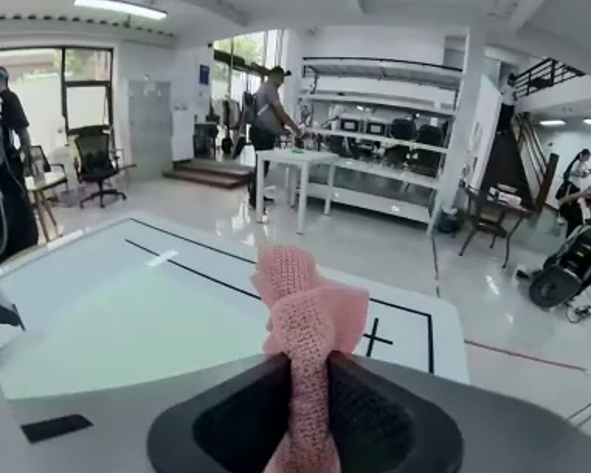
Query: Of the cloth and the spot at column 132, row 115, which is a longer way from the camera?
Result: The spot at column 132, row 115
